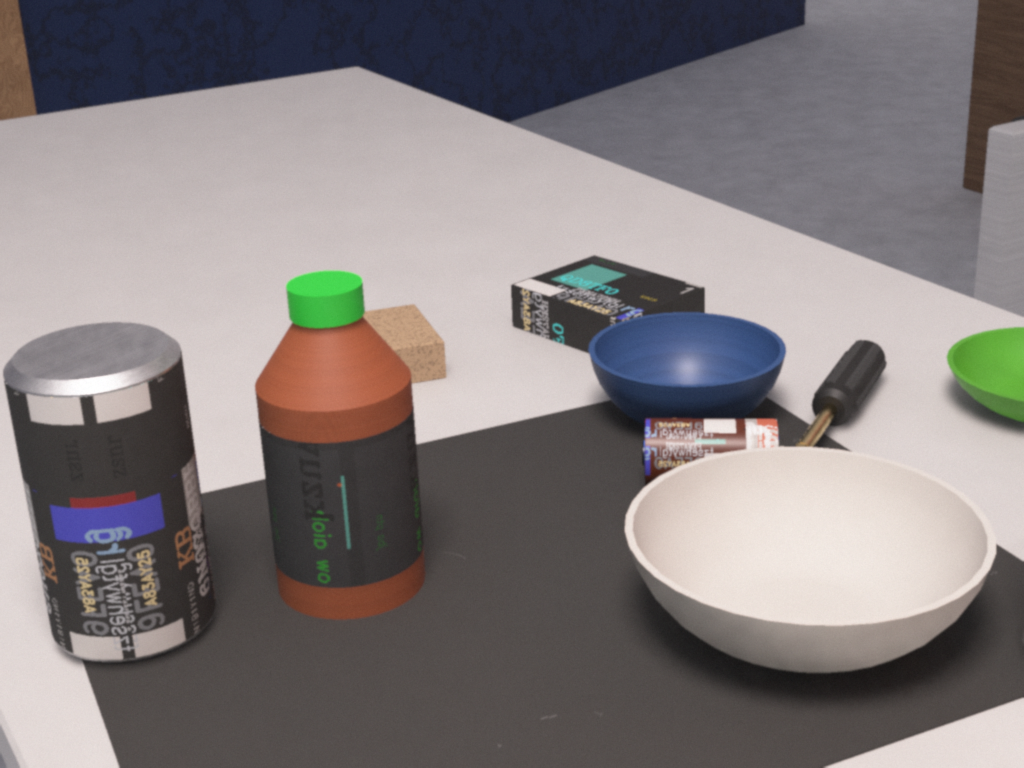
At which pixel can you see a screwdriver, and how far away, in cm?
(845,388), 75.9 cm

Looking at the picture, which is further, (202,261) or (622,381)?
(202,261)

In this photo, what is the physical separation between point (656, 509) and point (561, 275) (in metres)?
0.318

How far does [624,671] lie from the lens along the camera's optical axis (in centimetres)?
57.5

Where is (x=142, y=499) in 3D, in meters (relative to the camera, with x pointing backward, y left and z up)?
(-0.566, 0.139, -0.043)

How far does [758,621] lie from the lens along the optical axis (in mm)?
526

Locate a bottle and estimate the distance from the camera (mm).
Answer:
(340,457), 587 mm

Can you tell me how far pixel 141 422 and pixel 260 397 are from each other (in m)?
0.054

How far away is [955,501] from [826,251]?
440mm

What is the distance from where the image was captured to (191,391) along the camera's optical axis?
842 mm

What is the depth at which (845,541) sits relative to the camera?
634 millimetres

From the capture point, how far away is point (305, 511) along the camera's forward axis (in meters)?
0.599

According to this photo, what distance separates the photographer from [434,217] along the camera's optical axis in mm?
1125

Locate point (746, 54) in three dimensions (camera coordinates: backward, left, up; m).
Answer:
(-5.029, -0.783, 1.100)

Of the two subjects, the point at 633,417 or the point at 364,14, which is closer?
the point at 633,417

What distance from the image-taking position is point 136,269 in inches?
40.96

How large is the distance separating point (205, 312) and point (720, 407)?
37.6 centimetres

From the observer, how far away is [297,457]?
0.590m
